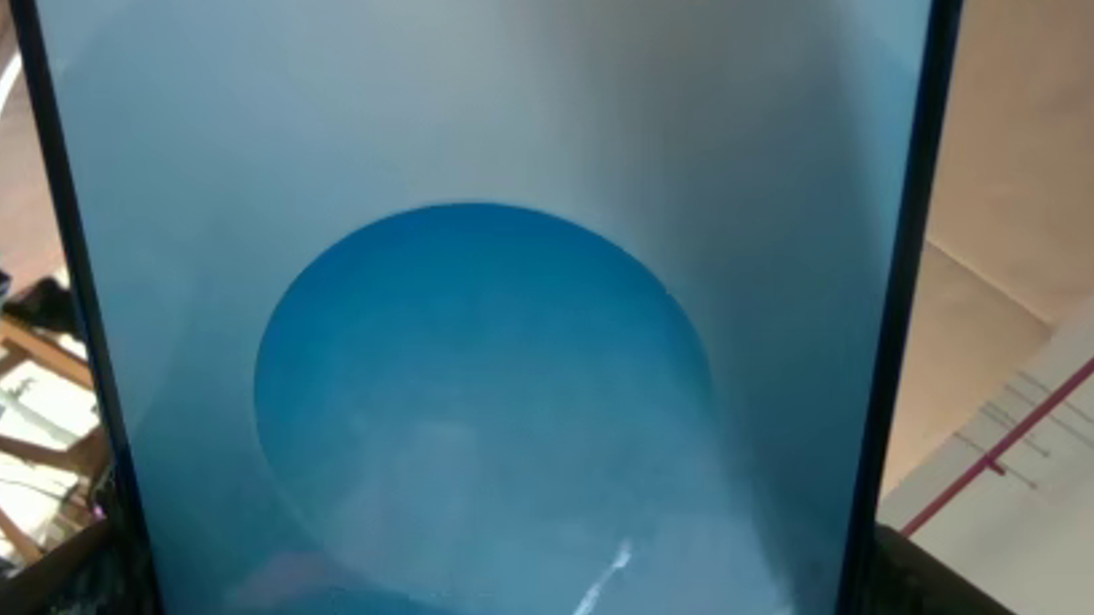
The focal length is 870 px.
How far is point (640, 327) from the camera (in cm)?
8.2
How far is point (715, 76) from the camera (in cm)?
7.3
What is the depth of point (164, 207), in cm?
7.9
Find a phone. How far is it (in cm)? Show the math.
Location: (490, 102)
Opposite edges: (73, 291), (910, 291)
Size in the image = 910 - 73 = 837 px
Actual size: about 7.8 cm
Depth = focal length * actual size / size in the image = 870 * 7.8 / 837 = 8.1 cm
